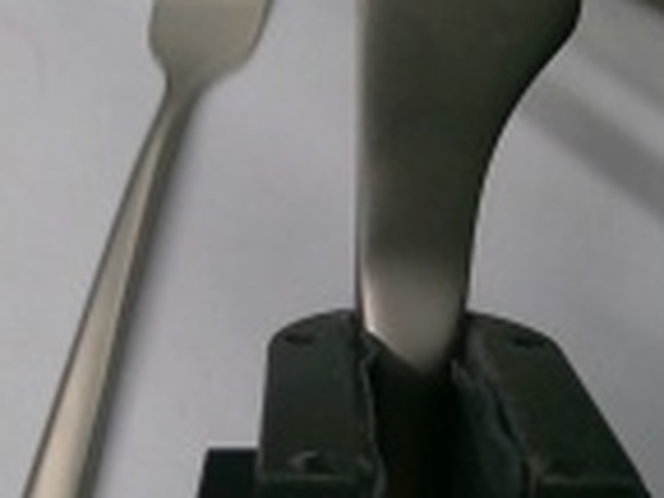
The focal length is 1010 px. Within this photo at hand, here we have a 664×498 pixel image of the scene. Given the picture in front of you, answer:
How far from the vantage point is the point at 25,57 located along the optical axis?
0.681ft

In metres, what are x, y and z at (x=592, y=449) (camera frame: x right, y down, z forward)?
(0.019, 0.015, 0.074)

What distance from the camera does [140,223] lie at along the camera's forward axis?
188 mm

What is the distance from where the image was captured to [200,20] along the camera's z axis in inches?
7.93

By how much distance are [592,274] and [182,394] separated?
0.075 m

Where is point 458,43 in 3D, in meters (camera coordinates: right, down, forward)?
(0.011, -0.018, 0.090)

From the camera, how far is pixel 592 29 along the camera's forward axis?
0.191 metres

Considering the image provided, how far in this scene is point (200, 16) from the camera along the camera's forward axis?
202 mm

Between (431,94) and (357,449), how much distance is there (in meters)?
0.033

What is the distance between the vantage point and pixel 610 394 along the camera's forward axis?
0.166 meters

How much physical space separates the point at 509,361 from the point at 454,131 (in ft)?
0.069

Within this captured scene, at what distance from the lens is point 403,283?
9.1cm

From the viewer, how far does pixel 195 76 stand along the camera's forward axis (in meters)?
0.198

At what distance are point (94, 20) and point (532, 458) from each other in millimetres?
162

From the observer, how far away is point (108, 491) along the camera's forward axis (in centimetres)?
17.3

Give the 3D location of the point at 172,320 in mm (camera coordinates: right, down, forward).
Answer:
(-29, 13, 182)

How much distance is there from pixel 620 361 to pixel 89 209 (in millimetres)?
101
